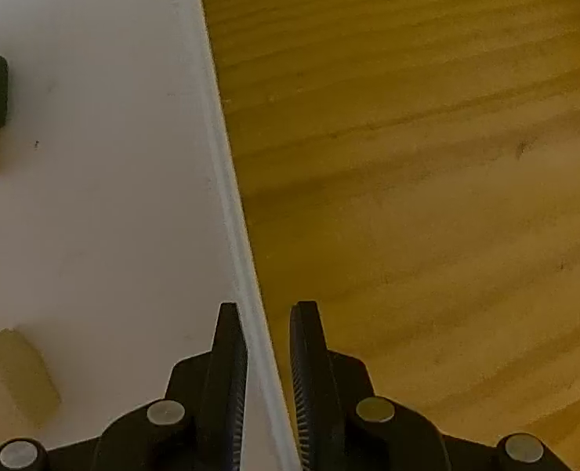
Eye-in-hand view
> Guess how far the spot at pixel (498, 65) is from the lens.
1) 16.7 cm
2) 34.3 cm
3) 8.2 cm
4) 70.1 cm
1
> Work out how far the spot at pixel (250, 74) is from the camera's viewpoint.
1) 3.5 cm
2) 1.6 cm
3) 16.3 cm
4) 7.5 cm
3
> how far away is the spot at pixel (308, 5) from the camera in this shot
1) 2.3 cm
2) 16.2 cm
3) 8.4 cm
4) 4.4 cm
2
